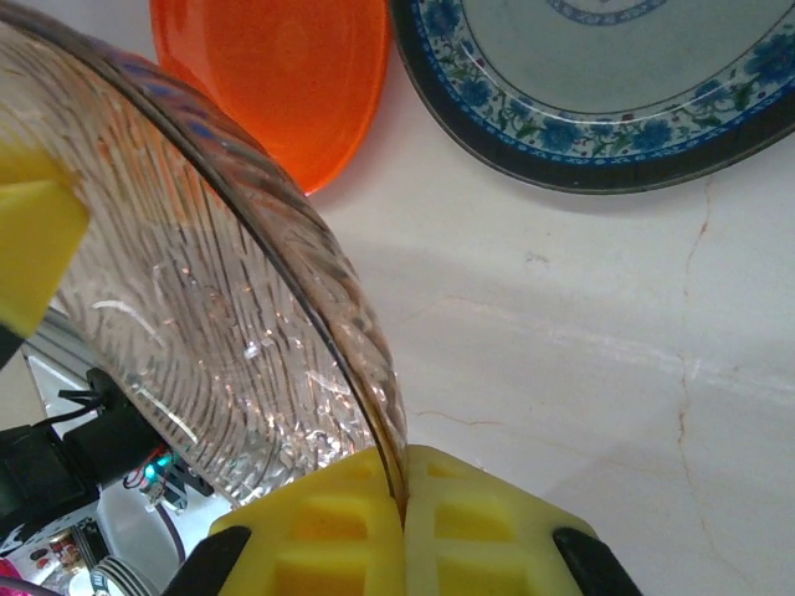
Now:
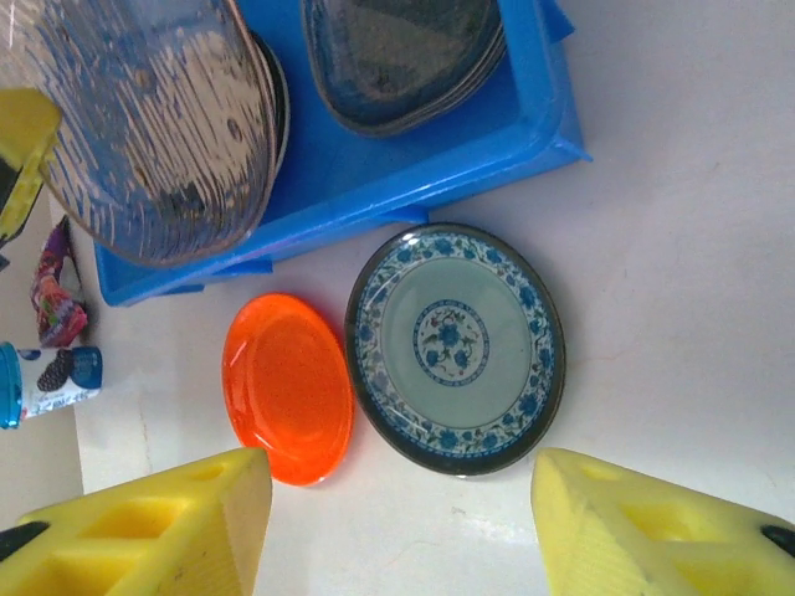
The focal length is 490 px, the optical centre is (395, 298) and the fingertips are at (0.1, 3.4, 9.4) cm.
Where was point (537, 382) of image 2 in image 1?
out of view
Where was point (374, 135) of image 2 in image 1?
out of view
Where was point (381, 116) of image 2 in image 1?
out of view
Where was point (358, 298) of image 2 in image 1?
out of view
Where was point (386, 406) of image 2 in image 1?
[449, 66]
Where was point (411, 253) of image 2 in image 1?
out of view
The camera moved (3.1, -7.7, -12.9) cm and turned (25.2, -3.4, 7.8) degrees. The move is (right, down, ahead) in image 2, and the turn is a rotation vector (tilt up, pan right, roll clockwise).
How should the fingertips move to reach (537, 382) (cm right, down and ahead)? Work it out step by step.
Same point in image 1: out of view, so can't triangulate
Depth: about 26.7 cm
Right of the camera = (x - centre x) * depth / focal length = (537 - 395) * 26.7 / 490 = 7.7 cm
Down from the camera = (y - centre y) * depth / focal length = (382 - 298) * 26.7 / 490 = 4.6 cm
Offset = (right, down, depth) - fingertips = (7.7, 4.6, 26.7) - (0.1, 3.4, 9.4) = (7.6, 1.2, 17.3) cm
Between the fingers? no
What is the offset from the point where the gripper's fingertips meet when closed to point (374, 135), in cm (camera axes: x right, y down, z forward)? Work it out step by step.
Same point in image 1: out of view, so can't triangulate
Depth: about 29.3 cm
Right of the camera = (x - centre x) * depth / focal length = (374 - 395) * 29.3 / 490 = -1.3 cm
Down from the camera = (y - centre y) * depth / focal length = (135 - 298) * 29.3 / 490 = -9.7 cm
Offset = (right, down, depth) - fingertips = (-1.3, -9.7, 29.3) - (0.1, 3.4, 9.4) = (-1.4, -13.1, 19.9) cm
Between the fingers? no
